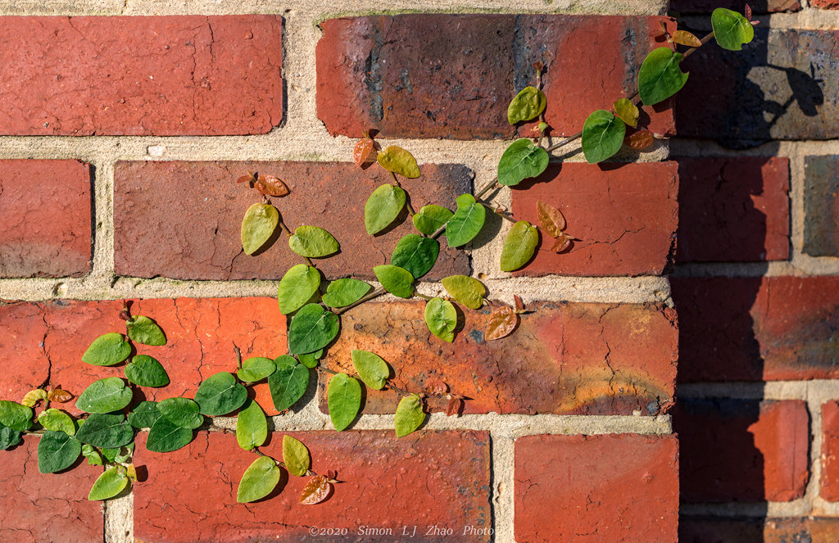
> Edge to edge, how wide is the green leaf at (660,75)? Reply in plain English.
Edge to edge, the green leaf at (660,75) spans 1.0 inches.
> Depth to the heart-shaped leaf at (258,227), please. Reply in plain English.
The range from the camera to the heart-shaped leaf at (258,227) is 14.2 inches.
> What's the actual width across the heart-shaped leaf at (258,227)? Reply in plain English.
A gripper closing on the heart-shaped leaf at (258,227) needs an opening of about 0.8 inches.
> Please estimate the real-world length of the heart-shaped leaf at (258,227), taking its longest visible dimension. Reply in plain English.
Measured along its longest side, the heart-shaped leaf at (258,227) is about 1.2 inches.
